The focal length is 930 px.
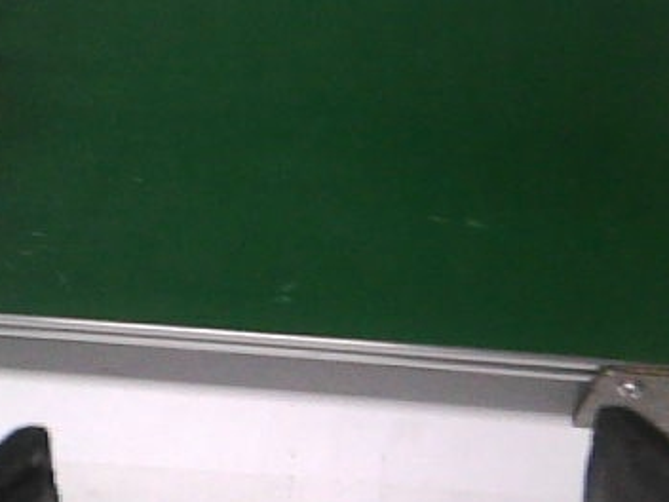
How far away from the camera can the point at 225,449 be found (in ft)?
1.087

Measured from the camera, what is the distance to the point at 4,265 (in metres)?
0.285

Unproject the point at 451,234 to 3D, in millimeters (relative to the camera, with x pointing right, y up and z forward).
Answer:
(34, 5, 277)

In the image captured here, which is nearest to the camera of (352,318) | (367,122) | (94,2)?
(352,318)

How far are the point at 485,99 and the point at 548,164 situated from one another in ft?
0.094

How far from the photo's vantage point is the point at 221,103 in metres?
0.298

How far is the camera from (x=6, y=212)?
291mm

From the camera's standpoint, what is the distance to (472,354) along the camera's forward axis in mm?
264

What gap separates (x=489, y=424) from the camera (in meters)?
0.328

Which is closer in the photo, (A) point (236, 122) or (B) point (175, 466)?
(A) point (236, 122)

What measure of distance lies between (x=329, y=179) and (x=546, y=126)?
68mm

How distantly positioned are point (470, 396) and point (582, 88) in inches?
4.34

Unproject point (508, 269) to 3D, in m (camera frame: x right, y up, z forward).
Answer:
(0.050, -0.005, 0.271)

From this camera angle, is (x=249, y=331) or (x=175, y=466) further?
(x=175, y=466)

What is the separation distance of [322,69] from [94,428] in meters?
0.152

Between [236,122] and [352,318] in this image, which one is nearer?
[352,318]

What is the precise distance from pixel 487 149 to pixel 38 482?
8.12 inches

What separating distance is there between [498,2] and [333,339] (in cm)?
12.3

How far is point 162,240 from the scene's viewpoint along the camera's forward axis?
0.283 m

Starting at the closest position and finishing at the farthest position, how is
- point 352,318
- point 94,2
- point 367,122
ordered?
point 352,318 < point 367,122 < point 94,2

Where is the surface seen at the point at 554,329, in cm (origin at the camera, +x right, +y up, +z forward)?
(6.1, -2.2, 26.4)

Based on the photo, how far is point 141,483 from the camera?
0.329 meters

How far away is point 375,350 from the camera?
0.881 ft
